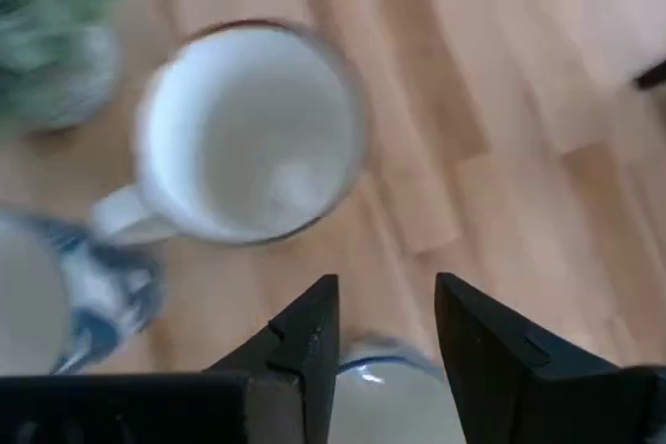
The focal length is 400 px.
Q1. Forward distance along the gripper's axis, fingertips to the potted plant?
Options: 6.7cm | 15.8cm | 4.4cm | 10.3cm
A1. 10.3cm

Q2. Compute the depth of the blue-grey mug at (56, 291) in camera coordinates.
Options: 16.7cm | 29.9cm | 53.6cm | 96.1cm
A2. 16.7cm

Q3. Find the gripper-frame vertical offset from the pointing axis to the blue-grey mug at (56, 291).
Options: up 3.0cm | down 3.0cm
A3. down 3.0cm

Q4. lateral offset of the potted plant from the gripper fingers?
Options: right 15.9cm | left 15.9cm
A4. left 15.9cm

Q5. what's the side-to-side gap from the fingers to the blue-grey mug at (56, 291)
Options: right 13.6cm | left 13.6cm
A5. left 13.6cm

